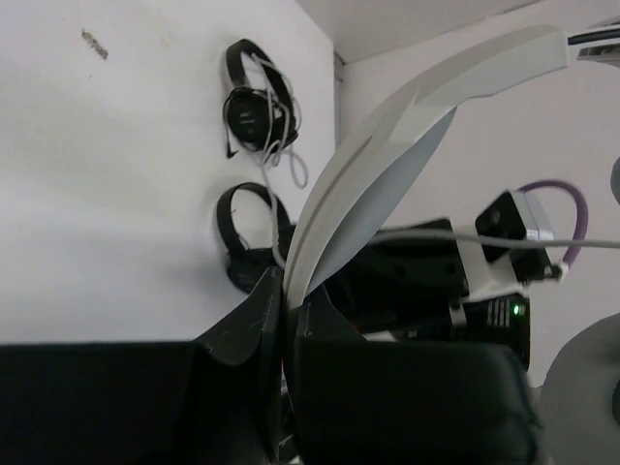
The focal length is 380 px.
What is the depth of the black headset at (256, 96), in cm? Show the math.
Real size: about 16.8 cm
Edge pixels: (249, 40), (263, 146)
Size in pixels = sqrt((263 - 249)^2 + (146 - 40)^2) = 107 px
Depth = focal length * real size / size in pixels = 380 * 16.8 / 107 = 59.7 cm
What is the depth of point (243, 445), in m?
0.07
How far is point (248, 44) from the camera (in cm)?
58.2
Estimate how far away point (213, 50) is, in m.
0.56
